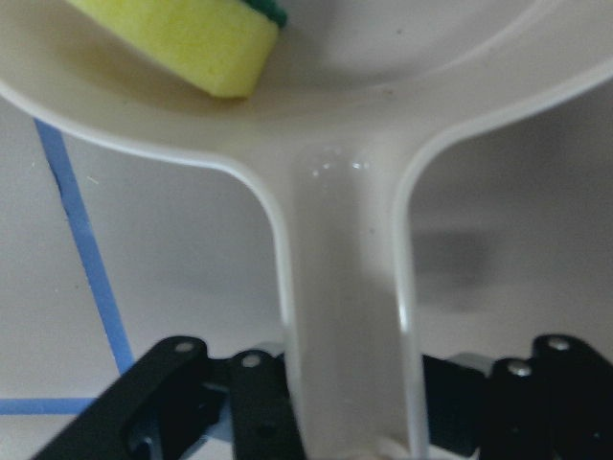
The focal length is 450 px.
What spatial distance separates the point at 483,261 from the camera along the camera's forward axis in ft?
0.559

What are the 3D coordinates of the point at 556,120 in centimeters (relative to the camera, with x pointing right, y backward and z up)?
(8.3, -15.2, 3.7)

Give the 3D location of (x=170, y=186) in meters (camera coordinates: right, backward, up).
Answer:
(-0.056, -0.176, 0.017)

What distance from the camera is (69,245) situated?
0.623 ft

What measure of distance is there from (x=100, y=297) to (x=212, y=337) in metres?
0.052

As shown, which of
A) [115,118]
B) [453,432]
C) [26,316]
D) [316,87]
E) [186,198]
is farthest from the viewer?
[26,316]

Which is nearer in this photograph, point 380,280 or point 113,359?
point 380,280

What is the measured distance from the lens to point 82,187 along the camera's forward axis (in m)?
0.181

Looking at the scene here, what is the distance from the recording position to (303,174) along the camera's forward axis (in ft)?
0.427

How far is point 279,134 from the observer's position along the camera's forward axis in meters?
0.140

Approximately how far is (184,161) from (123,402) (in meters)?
0.069

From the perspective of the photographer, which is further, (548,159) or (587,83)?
(548,159)

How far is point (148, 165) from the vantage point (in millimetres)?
175

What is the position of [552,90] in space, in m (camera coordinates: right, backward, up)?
(0.061, -0.115, 0.036)

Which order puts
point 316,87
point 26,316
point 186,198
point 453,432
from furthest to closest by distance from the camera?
point 26,316 > point 186,198 > point 316,87 > point 453,432

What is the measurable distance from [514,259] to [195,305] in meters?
0.130

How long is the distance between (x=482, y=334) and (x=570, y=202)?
0.199ft

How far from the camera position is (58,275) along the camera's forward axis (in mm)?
195

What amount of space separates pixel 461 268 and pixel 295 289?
0.080 meters

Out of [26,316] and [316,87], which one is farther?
[26,316]

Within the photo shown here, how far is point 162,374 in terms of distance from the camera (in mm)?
99

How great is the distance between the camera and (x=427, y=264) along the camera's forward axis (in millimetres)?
173
